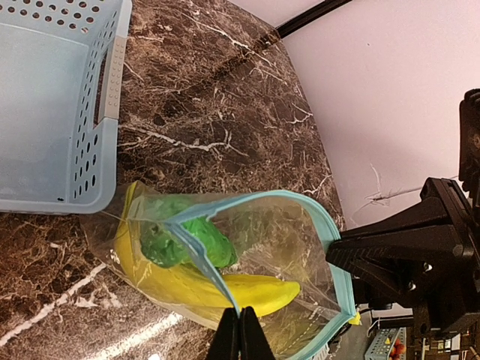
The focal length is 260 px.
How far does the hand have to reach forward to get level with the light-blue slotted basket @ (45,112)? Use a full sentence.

To be level with the light-blue slotted basket @ (45,112), the gripper must still advance 13.5 centimetres.

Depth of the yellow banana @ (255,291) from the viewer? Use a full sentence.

The z-distance from the camera to the yellow banana @ (255,291) is 17.7 centimetres.

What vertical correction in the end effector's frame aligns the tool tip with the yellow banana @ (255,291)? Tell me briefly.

Go 5.9 centimetres down.

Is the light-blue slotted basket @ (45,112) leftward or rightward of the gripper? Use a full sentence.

In the photo, the light-blue slotted basket @ (45,112) is found to the left of the gripper.

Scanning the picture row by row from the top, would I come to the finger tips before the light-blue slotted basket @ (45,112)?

No.

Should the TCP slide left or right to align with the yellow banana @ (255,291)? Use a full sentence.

Horizontally, the yellow banana @ (255,291) is offset from the gripper to the right.

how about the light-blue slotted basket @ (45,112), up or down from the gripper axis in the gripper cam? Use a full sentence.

To point straight at the light-blue slotted basket @ (45,112), the robot's hand shifts in its camera picture up.

